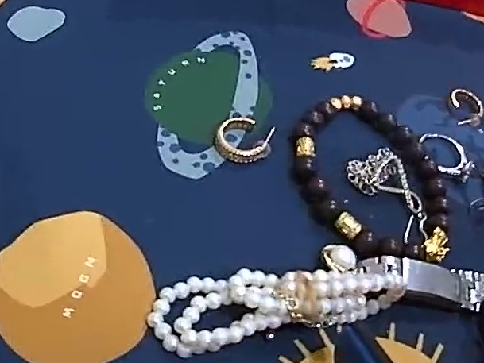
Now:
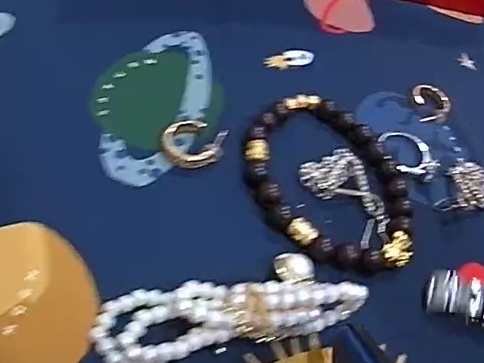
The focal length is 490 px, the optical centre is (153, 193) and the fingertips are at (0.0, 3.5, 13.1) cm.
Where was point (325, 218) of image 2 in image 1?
[369, 213]
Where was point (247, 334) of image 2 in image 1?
[298, 319]
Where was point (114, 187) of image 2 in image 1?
[170, 179]
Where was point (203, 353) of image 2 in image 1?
[255, 337]
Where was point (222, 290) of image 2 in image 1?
[273, 278]
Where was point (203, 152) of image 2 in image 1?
[253, 147]
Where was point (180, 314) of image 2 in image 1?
[234, 300]
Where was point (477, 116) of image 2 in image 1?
out of view
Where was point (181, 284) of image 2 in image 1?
[235, 272]
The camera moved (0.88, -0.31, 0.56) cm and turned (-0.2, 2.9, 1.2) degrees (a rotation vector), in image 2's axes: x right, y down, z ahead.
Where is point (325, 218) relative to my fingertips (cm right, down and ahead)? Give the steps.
Match in image 1: (369, 213)
Lens distortion: too large to triangulate
Depth ~ 14.6 cm
Right of the camera ~ 5.3 cm
Down from the camera ~ 0.8 cm
From the fingertips = (right, down, depth) - fingertips = (5.3, 0.8, 14.6) - (0.0, 3.5, 13.1) = (5.3, -2.7, 1.5) cm
Would the fingertips close on that exact spot? no
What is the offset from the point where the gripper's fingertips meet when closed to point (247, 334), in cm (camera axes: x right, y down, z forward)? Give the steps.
Match in image 1: (298, 319)
Lens distortion: too large to triangulate
Depth ~ 11.8 cm
Right of the camera ~ 2.4 cm
Down from the camera ~ 3.5 cm
From the fingertips = (right, down, depth) - fingertips = (2.4, 3.5, 11.8) - (0.0, 3.5, 13.1) = (2.4, 0.0, -1.3) cm
Would the fingertips close on that exact spot? maybe
